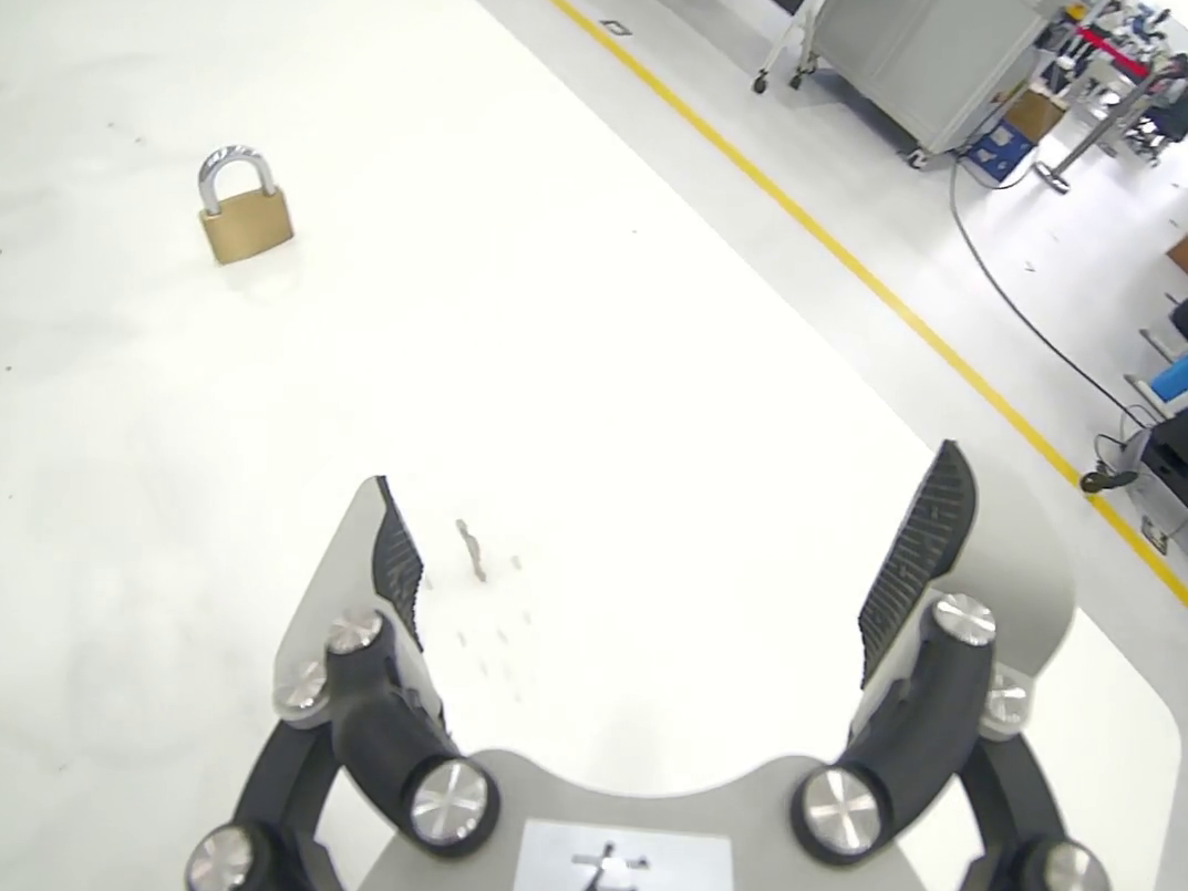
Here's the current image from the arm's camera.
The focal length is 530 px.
**Where would you grab the brass padlock, its left or right side, to pull it out toward the nearest side edge of the image?
1. right
2. left**
2.

**Would the left arm have the shorter reach to the silver shackle, if arms stood at the photo's left and right edges?
1. no
2. yes**
2.

